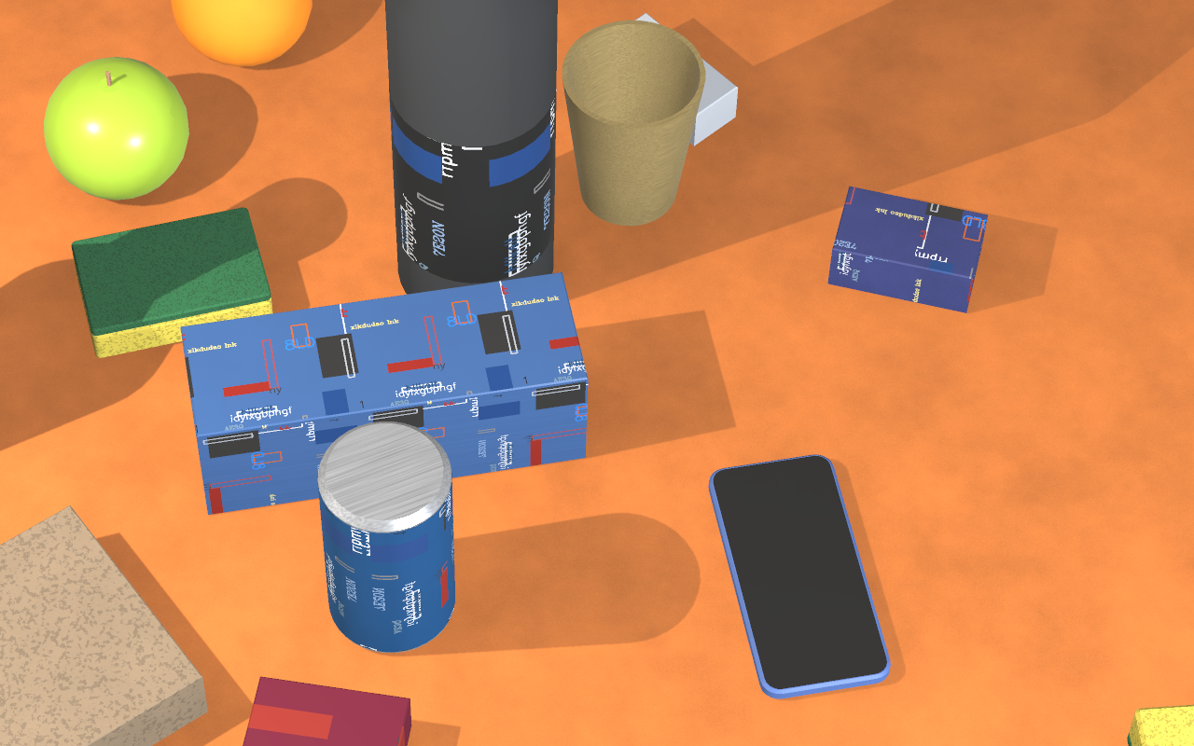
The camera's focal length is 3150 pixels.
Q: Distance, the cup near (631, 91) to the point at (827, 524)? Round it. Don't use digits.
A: twenty-nine centimetres
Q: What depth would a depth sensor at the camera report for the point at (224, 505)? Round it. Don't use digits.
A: one hundred sixty-seven centimetres
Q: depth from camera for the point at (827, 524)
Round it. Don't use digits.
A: one hundred sixty-seven centimetres
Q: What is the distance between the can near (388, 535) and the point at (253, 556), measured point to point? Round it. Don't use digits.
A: fifteen centimetres
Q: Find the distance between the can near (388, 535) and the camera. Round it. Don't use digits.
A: one hundred fifty-three centimetres
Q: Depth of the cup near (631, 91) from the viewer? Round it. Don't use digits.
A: one hundred seventy-nine centimetres
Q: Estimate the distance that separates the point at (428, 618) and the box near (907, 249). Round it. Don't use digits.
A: thirty-five centimetres
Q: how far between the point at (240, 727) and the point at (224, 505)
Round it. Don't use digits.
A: thirteen centimetres
